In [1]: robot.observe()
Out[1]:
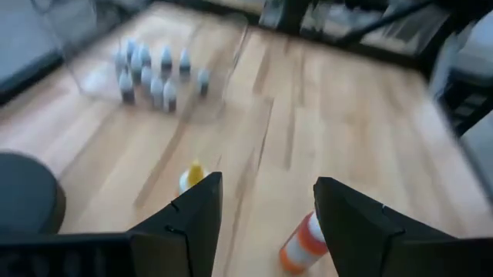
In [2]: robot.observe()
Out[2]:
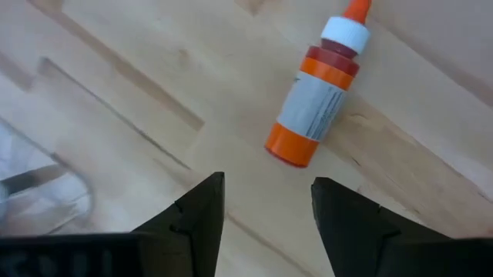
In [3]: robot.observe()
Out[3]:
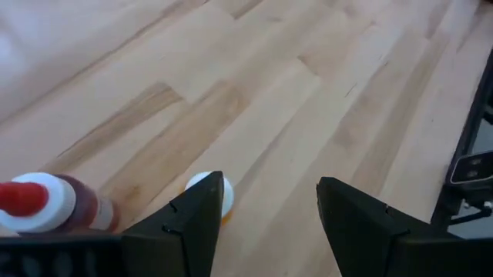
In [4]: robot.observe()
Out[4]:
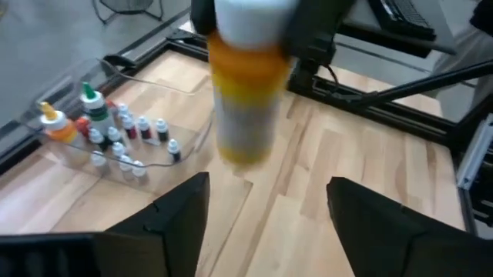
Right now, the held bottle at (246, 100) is 3.8 cm from the gripper tips.
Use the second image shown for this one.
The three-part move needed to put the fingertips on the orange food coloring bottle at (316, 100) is 3.2 cm to the right, 2.6 cm up and 5.8 cm forward.
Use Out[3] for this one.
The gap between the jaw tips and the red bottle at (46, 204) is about 10.3 cm.
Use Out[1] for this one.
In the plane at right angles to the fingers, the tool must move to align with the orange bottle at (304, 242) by 4.1 cm to the right and 11.0 cm down.
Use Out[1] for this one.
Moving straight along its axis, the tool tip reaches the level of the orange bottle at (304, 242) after 8.6 cm.
